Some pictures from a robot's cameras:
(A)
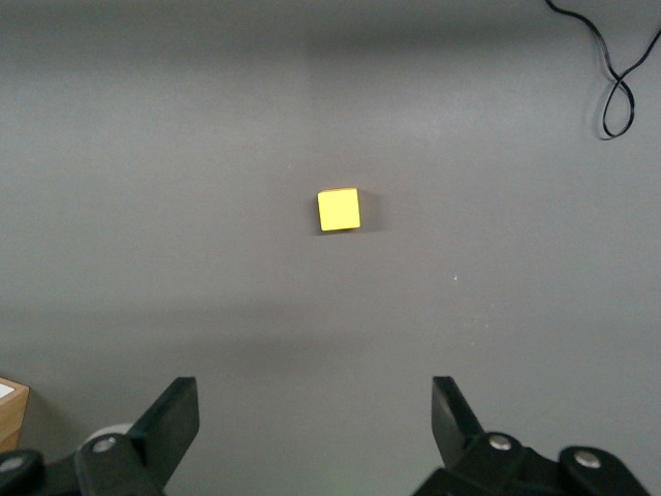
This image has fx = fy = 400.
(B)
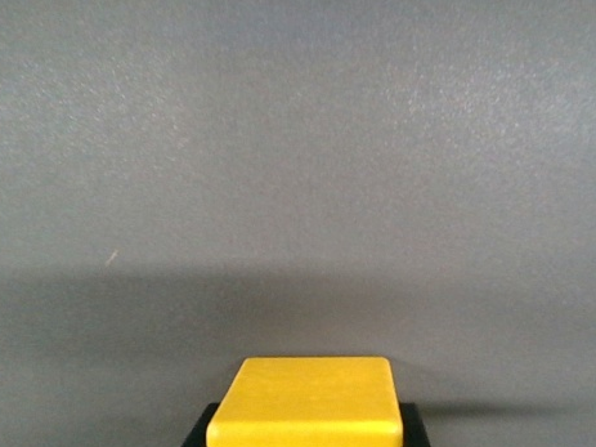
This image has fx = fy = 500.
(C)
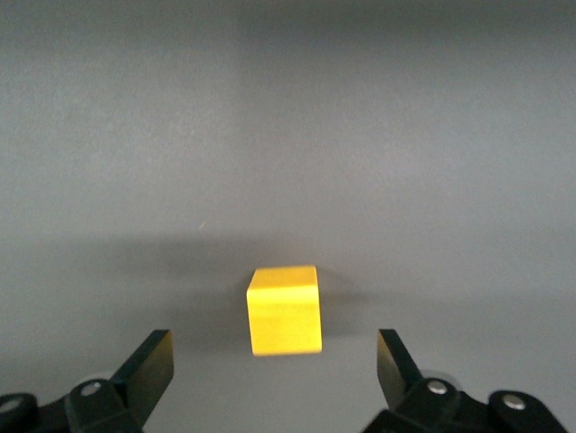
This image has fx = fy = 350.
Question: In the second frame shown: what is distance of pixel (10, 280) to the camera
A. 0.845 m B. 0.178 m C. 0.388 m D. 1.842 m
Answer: B. 0.178 m

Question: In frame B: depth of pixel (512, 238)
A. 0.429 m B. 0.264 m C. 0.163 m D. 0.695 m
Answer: C. 0.163 m

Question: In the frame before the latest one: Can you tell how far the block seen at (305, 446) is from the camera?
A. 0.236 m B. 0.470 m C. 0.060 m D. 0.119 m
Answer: D. 0.119 m

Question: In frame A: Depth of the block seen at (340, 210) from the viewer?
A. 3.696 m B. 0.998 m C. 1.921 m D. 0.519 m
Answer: D. 0.519 m

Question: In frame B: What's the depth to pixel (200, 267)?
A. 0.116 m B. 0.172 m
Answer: B. 0.172 m

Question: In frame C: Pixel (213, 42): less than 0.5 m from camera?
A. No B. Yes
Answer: B. Yes

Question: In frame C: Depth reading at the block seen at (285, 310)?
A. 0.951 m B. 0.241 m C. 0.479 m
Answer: B. 0.241 m

